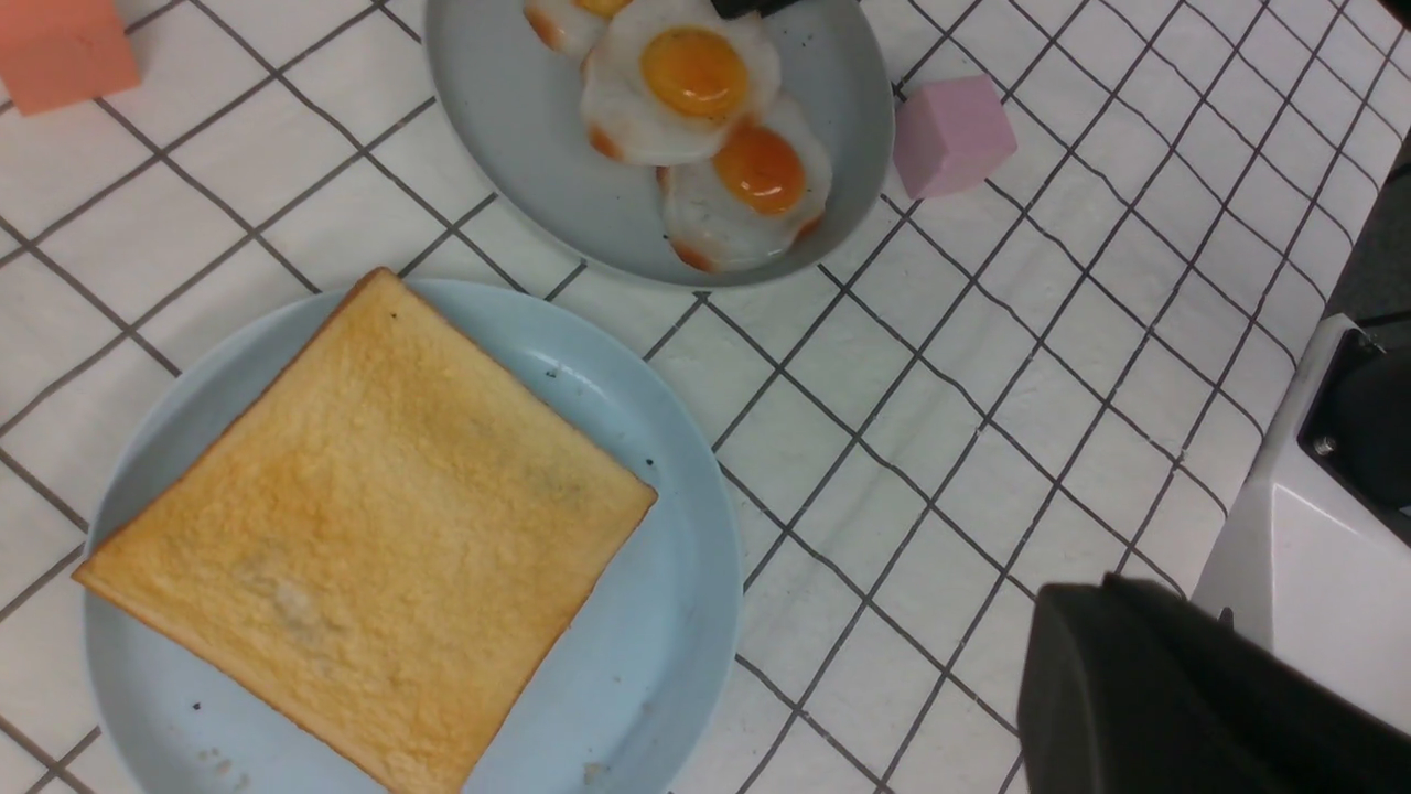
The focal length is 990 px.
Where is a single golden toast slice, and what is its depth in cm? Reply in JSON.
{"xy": [365, 528], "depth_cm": 27.8}
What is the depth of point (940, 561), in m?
0.378
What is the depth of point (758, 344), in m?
0.382
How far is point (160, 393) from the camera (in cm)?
30.2
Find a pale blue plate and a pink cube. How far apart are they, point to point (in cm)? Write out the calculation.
Pale blue plate: at (674, 528), depth ≈ 34.3 cm
Pink cube: at (954, 131), depth ≈ 40.9 cm
Gap in the image plane ≈ 19.2 cm
Depth gap = 40.9 - 34.3 = 6.6 cm
Distance = sqrt(gap in the image plane^2 + depth gap^2) = sqrt(19.2^2 + 6.6^2) = 20.3 cm
